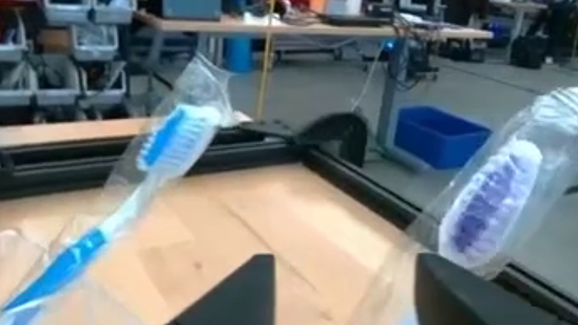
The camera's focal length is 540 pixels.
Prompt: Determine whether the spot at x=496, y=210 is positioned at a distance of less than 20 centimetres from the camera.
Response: yes

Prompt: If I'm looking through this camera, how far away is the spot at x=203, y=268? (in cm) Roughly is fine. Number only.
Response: 36

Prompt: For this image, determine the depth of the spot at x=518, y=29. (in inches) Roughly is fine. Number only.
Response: 215

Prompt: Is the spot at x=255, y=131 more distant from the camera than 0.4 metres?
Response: yes

